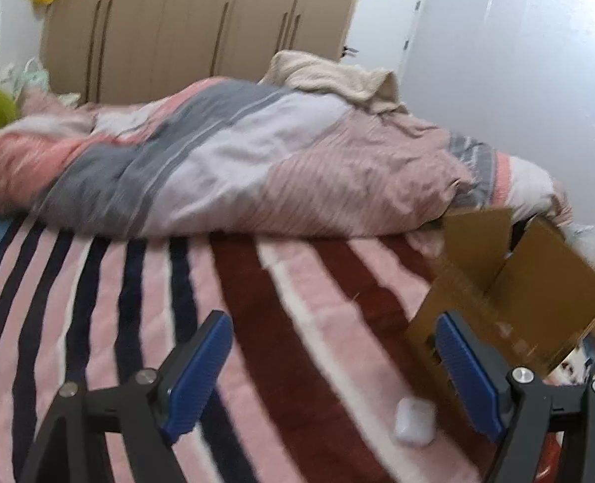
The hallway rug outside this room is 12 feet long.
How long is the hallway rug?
12 feet
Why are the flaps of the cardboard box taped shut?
They aren't taped shut; the box is open with its flaps up.
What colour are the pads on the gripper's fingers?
The pads on the gripper's fingers are blue.
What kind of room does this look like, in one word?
Bedroom
Is the distance from the camera to pixel 414,353 smaller than the distance from the camera to pixel 401,87? True or false?
true
farther from camera: pixel 253,128 than pixel 109,96? True or false?
false
What distance is the open brown cardboard box near 520,292 from the camera at, in mm? Digits only.
316
distance camera the small white rounded case near 415,423
Report lengths in mm. Digits only.
244
